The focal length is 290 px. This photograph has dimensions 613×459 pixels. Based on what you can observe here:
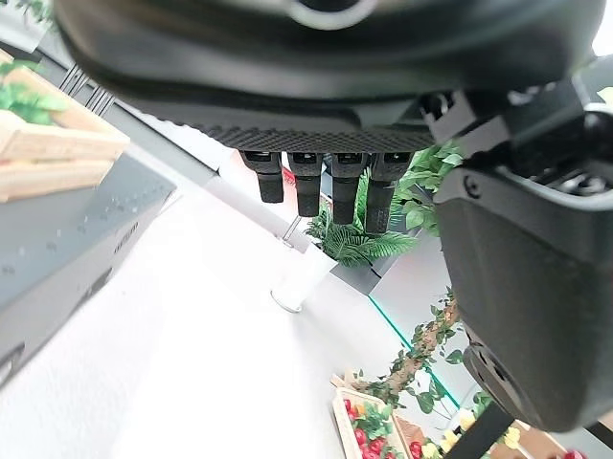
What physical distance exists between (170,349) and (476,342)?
1.122 meters

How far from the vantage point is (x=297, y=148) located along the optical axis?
0.274 feet

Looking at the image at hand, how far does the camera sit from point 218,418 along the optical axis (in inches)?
34.97

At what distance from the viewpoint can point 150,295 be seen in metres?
1.181

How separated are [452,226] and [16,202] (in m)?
0.631

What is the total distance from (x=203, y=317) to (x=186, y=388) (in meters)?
0.408

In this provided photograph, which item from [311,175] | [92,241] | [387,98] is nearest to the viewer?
[387,98]

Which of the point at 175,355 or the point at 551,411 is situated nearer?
the point at 551,411

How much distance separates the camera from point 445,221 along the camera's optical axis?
0.074m

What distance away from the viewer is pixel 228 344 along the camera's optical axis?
4.027 ft

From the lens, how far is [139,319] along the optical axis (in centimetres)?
102.3

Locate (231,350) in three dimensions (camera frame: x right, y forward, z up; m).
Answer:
(-0.371, 1.209, -0.461)

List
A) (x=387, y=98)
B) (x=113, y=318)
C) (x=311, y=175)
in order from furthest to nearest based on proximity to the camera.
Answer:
(x=113, y=318), (x=311, y=175), (x=387, y=98)

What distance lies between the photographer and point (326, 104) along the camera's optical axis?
0.054 meters

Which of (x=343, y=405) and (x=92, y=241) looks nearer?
(x=92, y=241)

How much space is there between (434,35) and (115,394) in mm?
986

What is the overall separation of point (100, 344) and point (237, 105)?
3.449 feet

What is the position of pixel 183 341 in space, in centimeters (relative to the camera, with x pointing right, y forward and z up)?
(-50.5, 107.3, -37.7)

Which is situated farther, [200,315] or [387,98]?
[200,315]

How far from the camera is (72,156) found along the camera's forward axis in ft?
1.666

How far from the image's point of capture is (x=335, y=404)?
1.259 metres

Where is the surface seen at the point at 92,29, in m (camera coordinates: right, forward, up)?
(-0.036, 0.045, 0.033)

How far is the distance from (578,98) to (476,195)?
0.022 metres
